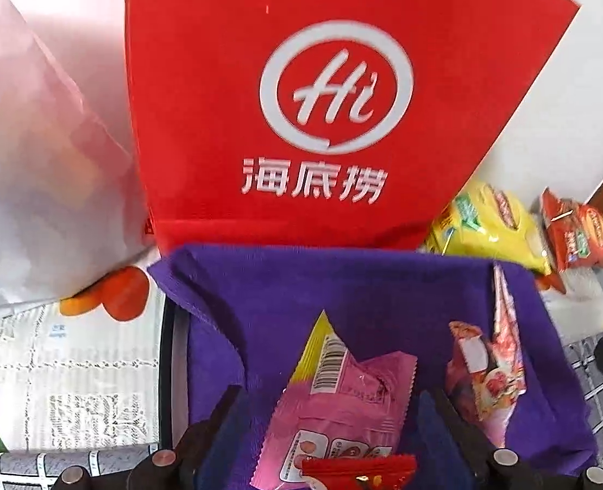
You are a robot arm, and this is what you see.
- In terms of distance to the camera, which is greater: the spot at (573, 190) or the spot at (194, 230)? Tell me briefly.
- The spot at (573, 190), I'd say.
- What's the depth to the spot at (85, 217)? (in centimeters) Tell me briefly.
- 19.4 centimetres or so.
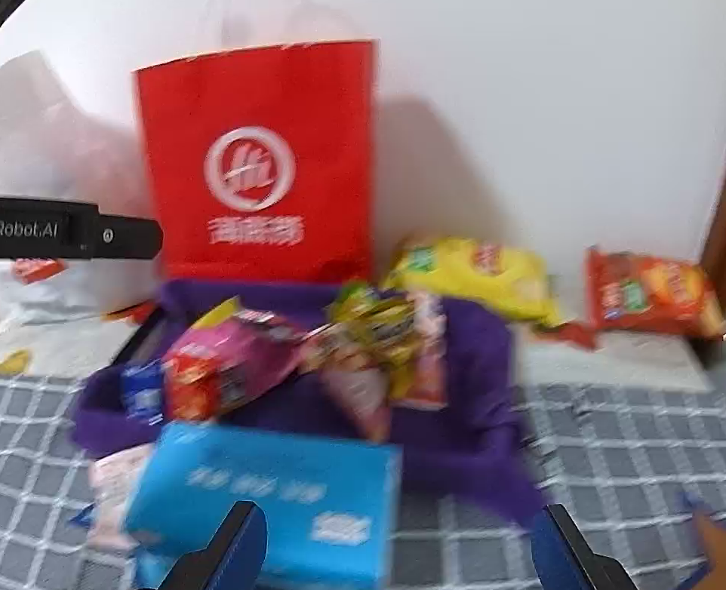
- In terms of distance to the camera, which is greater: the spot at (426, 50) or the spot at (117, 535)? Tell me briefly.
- The spot at (426, 50), I'd say.
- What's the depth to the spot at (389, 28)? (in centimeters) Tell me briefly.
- 46.6 centimetres or so.
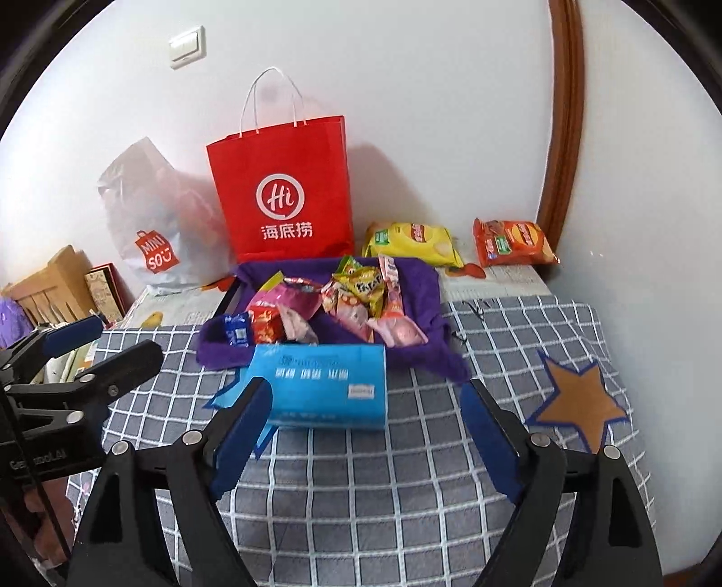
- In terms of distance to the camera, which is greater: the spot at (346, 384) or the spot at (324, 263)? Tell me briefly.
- The spot at (324, 263), I'd say.
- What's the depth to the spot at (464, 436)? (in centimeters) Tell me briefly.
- 27.3 centimetres or so.
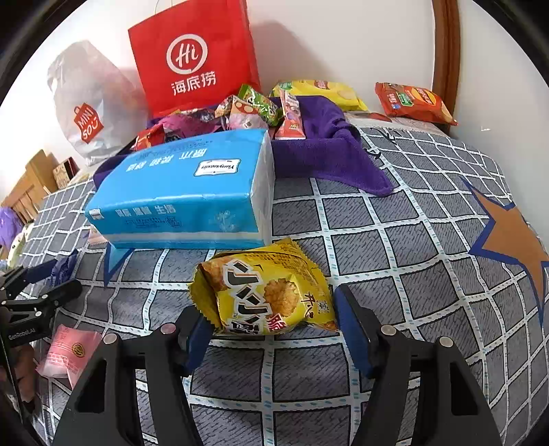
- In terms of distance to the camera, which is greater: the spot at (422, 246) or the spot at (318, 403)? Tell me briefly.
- The spot at (422, 246), I'd say.
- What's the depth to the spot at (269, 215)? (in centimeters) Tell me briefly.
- 15.4 centimetres or so.
